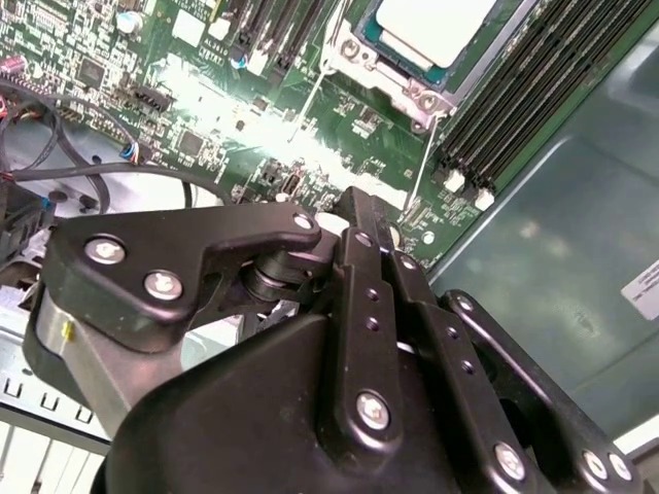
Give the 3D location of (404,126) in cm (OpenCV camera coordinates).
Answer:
(4.1, -6.3, 21.9)

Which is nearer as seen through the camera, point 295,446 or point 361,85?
point 295,446

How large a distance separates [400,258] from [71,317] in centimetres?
9.4

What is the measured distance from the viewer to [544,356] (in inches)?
6.25

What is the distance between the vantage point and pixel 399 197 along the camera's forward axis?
0.786 ft

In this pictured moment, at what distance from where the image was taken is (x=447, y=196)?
9.38 inches

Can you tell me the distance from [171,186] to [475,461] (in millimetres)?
236

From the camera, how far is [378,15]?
0.185m

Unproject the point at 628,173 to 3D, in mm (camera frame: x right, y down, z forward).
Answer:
(122, -29, 164)

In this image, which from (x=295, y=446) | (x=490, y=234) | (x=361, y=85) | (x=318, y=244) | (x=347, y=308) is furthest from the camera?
(x=490, y=234)

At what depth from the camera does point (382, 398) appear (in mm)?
68

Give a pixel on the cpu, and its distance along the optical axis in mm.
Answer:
(432, 24), 185 mm

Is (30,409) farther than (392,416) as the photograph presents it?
Yes

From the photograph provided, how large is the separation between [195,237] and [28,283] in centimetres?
18.4

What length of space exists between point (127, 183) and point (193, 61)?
0.310 ft

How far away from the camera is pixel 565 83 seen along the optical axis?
0.663ft

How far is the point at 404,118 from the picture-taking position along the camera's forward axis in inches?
8.54

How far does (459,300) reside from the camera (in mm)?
127
